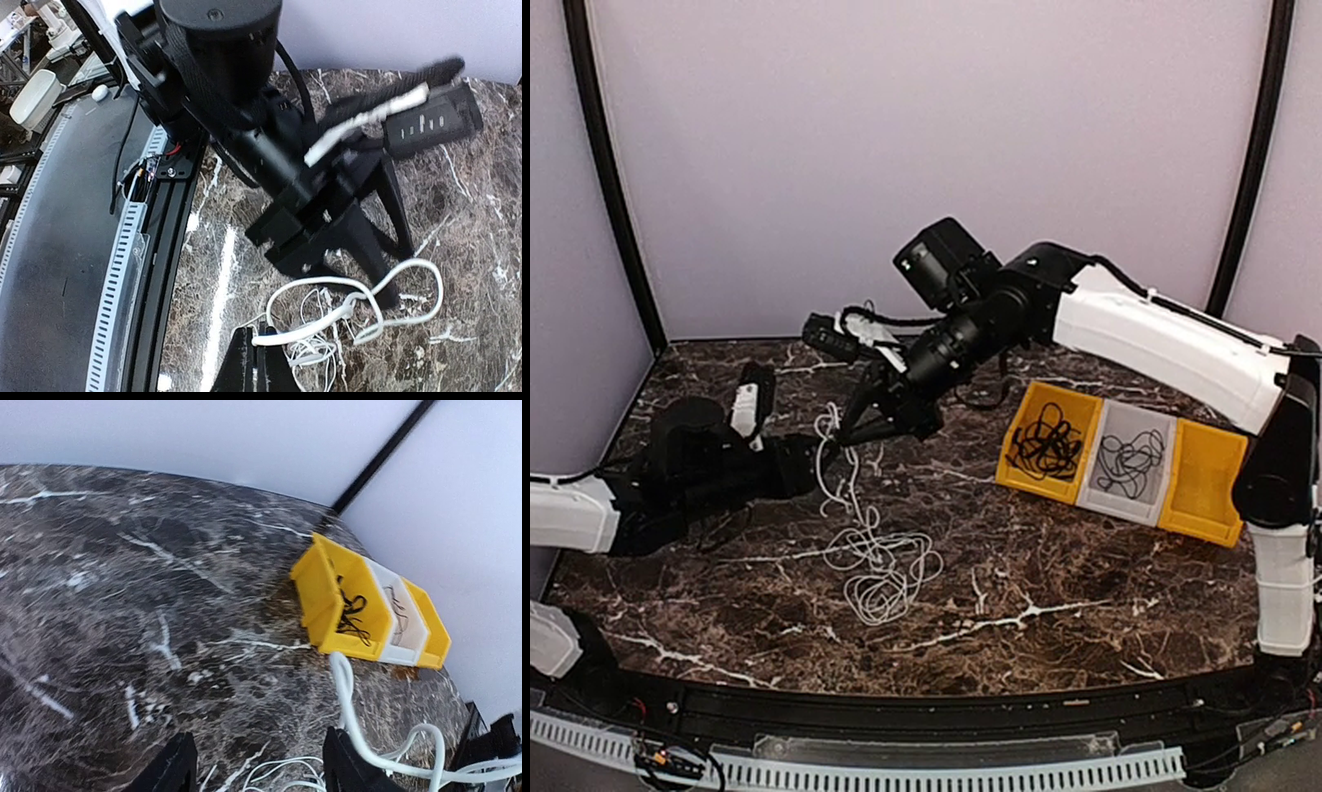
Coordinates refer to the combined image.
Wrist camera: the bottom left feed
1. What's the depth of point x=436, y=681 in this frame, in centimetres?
51.0
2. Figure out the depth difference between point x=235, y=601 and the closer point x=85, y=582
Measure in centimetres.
9.7
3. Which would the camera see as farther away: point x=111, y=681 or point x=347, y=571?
point x=347, y=571
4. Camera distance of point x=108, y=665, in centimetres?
22.2
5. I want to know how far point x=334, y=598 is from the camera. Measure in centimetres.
33.8
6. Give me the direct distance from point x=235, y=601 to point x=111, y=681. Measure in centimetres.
18.5
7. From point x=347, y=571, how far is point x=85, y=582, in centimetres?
40.1
